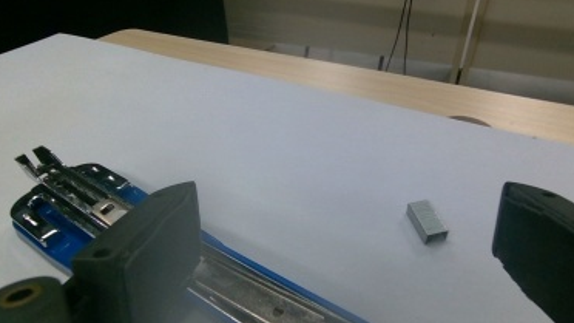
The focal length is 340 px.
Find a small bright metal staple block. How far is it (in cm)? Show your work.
Position in the image: (428, 224)
Endpoints: (415, 203), (437, 239)
Size in the image = sqrt((437 - 415)^2 + (239 - 203)^2) = 42 px
Actual size ≈ 2.3 cm
Distance from the camera = focal length * actual size / size in the image = 340 * 2.3 / 42 = 18.6 cm
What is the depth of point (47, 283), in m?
0.055
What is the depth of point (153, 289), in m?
0.067
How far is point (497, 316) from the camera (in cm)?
14.7
